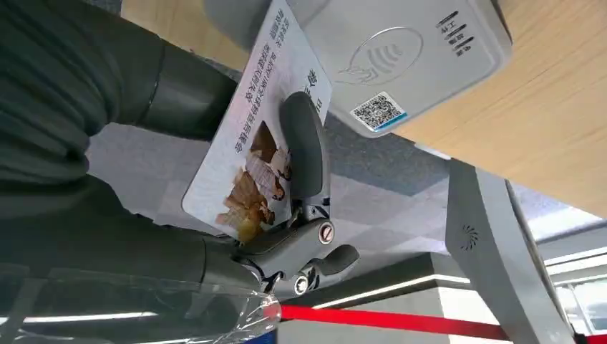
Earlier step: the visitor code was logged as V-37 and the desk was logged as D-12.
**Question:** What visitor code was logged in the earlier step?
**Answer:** The visitor code was logged as V-37.

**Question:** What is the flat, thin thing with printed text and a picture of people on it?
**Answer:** A printed card

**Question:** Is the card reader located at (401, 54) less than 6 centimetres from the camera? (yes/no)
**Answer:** No.

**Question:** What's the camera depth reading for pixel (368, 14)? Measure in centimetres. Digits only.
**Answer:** 12.1

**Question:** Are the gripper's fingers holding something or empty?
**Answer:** Holding something

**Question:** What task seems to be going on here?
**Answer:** The gripper seems to be bringing a card to a card reader.

